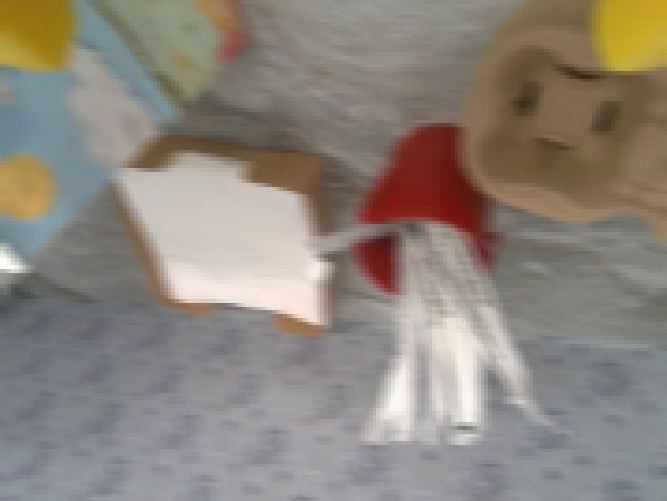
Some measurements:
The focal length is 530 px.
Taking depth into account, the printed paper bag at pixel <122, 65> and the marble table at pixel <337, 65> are 17.6 centimeters apart.
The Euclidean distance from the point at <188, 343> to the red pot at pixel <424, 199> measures 47.5 centimeters.
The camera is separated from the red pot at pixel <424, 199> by 36.6 centimeters.
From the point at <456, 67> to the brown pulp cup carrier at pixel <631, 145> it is 15.9 centimeters.
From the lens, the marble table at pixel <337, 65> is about 42.2 centimeters away.
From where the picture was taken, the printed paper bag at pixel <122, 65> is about 30.8 centimeters away.
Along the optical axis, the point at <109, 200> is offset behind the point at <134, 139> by 31.9 centimeters.
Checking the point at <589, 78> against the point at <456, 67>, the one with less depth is the point at <589, 78>.
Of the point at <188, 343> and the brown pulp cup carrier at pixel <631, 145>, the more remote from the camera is the point at <188, 343>.
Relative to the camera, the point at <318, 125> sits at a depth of 46.7 centimeters.
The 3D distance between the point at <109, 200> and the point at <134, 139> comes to 35.2 centimeters.
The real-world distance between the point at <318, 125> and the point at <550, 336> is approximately 34.1 centimeters.
